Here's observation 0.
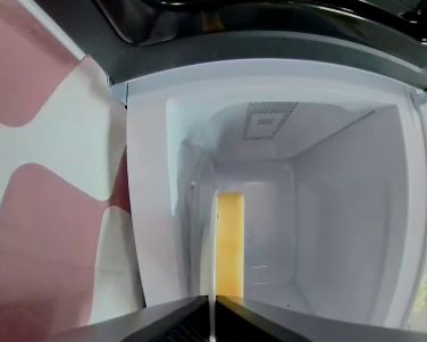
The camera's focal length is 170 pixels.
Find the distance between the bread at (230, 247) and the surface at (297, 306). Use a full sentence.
Taking depth into account, the bread at (230, 247) and the surface at (297, 306) are 24.8 cm apart.

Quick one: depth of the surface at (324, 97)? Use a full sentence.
Along the camera's viewing axis, the surface at (324, 97) is 11.5 cm out.

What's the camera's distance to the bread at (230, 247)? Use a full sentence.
The camera is separated from the bread at (230, 247) by 11.8 cm.

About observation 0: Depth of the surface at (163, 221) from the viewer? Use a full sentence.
The range from the camera to the surface at (163, 221) is 10.7 cm.

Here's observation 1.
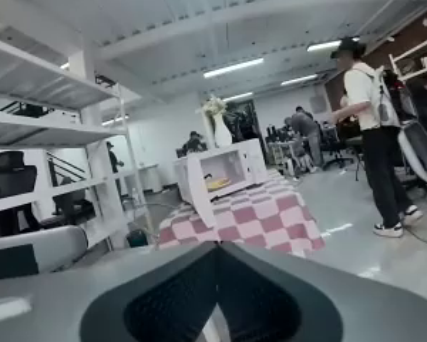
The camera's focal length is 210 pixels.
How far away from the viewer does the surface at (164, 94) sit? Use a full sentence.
Looking through the camera, the surface at (164, 94) is about 500.4 cm away.

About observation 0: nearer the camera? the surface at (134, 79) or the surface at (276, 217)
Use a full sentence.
Looking at the surface at (134, 79) and the surface at (276, 217), what sits nearer the lens is the surface at (134, 79).

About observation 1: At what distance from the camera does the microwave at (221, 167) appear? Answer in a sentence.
The distance from the camera to the microwave at (221, 167) comes out to 135.6 cm.

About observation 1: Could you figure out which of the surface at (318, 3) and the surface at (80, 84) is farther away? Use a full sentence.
Of the surface at (318, 3) and the surface at (80, 84), the more distant from the viewpoint is the surface at (318, 3).

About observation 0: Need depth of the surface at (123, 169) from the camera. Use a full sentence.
The camera sees the surface at (123, 169) at a depth of 13.3 cm.

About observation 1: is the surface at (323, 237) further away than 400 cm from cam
No

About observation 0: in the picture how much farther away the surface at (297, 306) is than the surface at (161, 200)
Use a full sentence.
How much farther the surface at (297, 306) is than the surface at (161, 200) from the camera: 11.4 cm.

